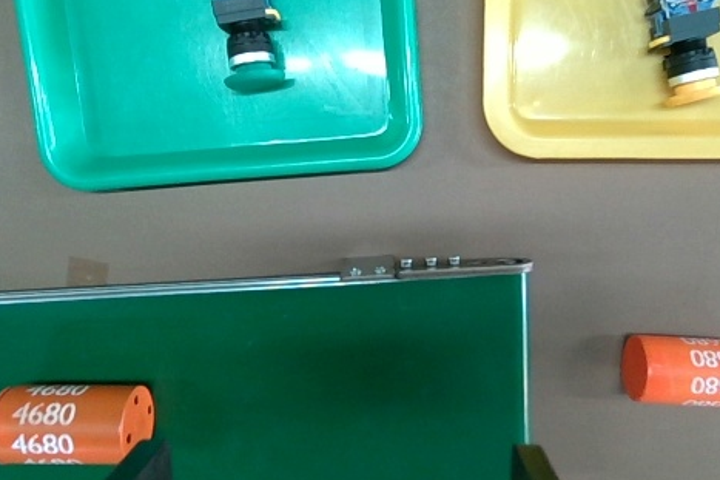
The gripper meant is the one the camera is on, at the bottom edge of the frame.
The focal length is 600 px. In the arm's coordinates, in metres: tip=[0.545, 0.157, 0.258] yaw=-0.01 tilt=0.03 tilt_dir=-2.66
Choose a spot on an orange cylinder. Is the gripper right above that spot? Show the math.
Orange cylinder: at (37, 425)
Going straight down, the gripper lands at: (374, 301)
Error right in the picture ≈ -0.199 m
Error up in the picture ≈ -0.068 m
Picture right, in the arm's axes = (cos(yaw), sin(yaw)) = (cos(-0.01), sin(-0.01)) = (1.000, -0.010)
Picture up, in the arm's axes = (-sin(yaw), cos(yaw)) = (0.010, 1.000)
Move = error right × picture right + error up × picture up = -0.199 × (1.000, -0.010) + (-0.068) × (0.010, 1.000) = (-0.200, -0.066) m
Goal = tip + move = (0.545, 0.157) + (-0.200, -0.066) = (0.345, 0.091) m
Distance to move = √((-0.200)² + (-0.066)²) = 0.211 m
Lined up (within 0.02 m)? 0.211 ≥ 0.02, so no
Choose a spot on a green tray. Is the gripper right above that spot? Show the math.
Green tray: at (124, 40)
Going straight down, the gripper lands at: (374, 301)
Error right in the picture ≈ -0.171 m
Error up in the picture ≈ 0.166 m
Picture right, in the arm's axes = (cos(yaw), sin(yaw)) = (cos(-0.01), sin(-0.01)) = (1.000, -0.010)
Picture up, in the arm's axes = (-sin(yaw), cos(yaw)) = (0.010, 1.000)
Move = error right × picture right + error up × picture up = -0.171 × (1.000, -0.010) + 0.166 × (0.010, 1.000) = (-0.169, 0.168) m
Goal = tip + move = (0.545, 0.157) + (-0.169, 0.168) = (0.376, 0.325) m
Distance to move = √((-0.169)² + 0.168²) = 0.238 m
Lined up (within 0.02 m)? 0.238 ≥ 0.02, so no
